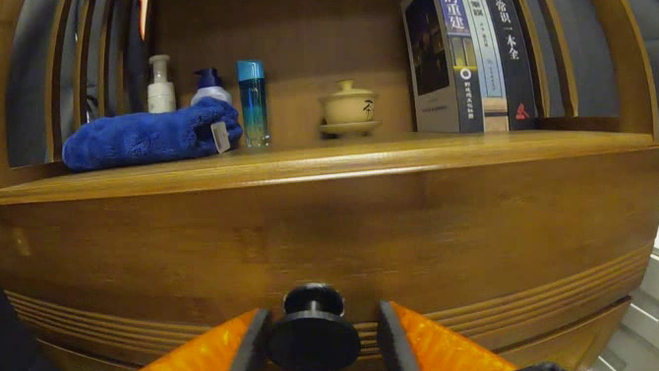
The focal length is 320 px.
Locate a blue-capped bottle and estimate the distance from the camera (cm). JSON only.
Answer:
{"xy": [210, 85], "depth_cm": 47.8}

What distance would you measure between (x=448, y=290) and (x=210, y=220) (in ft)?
0.448

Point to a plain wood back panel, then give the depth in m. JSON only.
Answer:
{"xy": [282, 44], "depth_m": 0.518}

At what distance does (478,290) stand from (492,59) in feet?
1.046

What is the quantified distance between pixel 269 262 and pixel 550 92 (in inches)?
15.24

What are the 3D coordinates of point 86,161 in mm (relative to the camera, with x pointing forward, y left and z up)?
(256, 253, 26)

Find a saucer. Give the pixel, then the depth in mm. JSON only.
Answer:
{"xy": [349, 129], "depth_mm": 471}

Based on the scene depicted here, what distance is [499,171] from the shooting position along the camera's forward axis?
0.150 meters

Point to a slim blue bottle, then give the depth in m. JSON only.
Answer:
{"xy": [253, 102], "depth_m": 0.483}

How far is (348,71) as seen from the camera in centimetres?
52.9

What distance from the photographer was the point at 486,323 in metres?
0.164

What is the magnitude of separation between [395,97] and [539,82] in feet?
0.888

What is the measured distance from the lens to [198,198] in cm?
14.9

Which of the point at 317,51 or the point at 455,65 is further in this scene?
the point at 317,51

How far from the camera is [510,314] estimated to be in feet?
0.540

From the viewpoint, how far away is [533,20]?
0.927ft

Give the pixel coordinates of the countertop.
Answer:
(321, 161)

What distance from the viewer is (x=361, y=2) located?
1.632 feet

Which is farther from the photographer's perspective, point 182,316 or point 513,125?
point 513,125

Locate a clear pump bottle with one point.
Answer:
(159, 85)

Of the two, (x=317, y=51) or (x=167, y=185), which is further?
(x=317, y=51)

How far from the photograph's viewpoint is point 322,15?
0.505 metres

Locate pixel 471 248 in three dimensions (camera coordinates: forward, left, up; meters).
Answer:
(0.158, -0.078, -0.040)
